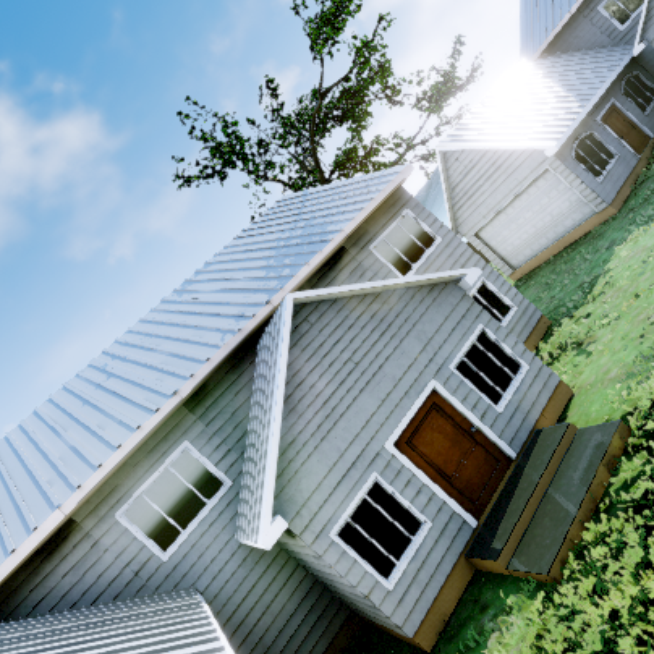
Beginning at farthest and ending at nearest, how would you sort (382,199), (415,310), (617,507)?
(382,199), (415,310), (617,507)

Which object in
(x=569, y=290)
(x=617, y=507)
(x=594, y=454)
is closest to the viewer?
(x=617, y=507)

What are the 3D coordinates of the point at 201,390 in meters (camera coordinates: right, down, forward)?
(-2.85, 1.45, 11.78)

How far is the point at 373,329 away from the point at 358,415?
1.76m

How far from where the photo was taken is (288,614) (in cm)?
1075

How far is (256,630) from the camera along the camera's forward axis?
1048 centimetres

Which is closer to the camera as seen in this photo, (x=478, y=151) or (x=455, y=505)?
(x=455, y=505)

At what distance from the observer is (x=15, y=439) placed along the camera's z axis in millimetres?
14039

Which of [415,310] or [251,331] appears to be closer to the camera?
[415,310]

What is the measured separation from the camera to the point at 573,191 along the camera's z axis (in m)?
19.0

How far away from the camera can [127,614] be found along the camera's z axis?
27.0 ft

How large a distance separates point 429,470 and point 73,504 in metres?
6.71

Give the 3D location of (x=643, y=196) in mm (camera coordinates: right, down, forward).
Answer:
(10695, -4402, 17426)

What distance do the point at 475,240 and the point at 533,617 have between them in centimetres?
1858

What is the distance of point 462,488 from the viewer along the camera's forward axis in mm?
9645

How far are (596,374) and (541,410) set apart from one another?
1493 millimetres

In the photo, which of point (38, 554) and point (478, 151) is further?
point (478, 151)

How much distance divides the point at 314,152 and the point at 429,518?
66.7 ft

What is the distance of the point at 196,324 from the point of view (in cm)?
1355

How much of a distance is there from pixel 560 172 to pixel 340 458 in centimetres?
1487

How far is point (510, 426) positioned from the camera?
1033 cm

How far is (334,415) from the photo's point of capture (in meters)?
9.36

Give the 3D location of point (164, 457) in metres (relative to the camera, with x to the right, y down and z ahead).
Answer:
(-3.47, 2.79, 11.09)
